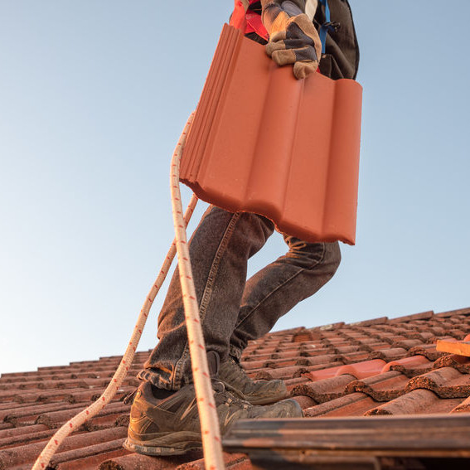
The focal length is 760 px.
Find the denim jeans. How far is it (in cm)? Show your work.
Position in the image: (234, 291)
Edge pixels: (138, 375), (295, 238)
Size in the image = √((295 - 138)² + (375 - 238)²) = 208 px
Physical size ≈ 38.5 cm
Distance from the camera = focal length · physical size / size in the image = 760 · 38.5 / 208 = 140.7 cm
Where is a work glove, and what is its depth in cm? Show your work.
Position in the image: (293, 41)
Edge pixels: (268, 5), (313, 71)
Size in the image = √((313 - 268)² + (71 - 5)²) = 80 px
Physical size ≈ 14.8 cm
Distance from the camera = focal length · physical size / size in the image = 760 · 14.8 / 80 = 140.6 cm
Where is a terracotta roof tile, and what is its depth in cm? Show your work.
Position in the image: (416, 404)
Edge pixels: (365, 413), (459, 400)
Size in the image = √((459 - 365)² + (413 - 400)²) = 95 px
Physical size ≈ 18.3 cm
Distance from the camera = focal length · physical size / size in the image = 760 · 18.3 / 95 = 146.4 cm
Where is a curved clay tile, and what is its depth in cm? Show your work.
Position in the image: (276, 142)
Edge pixels: (211, 65), (354, 242)
Size in the image = √((354 - 211)² + (242 - 65)²) = 228 px
Physical size ≈ 41.4 cm
Distance from the camera = focal length · physical size / size in the image = 760 · 41.4 / 228 = 138.0 cm
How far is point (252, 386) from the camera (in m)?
1.480
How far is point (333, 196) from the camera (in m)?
1.391
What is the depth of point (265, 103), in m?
1.396
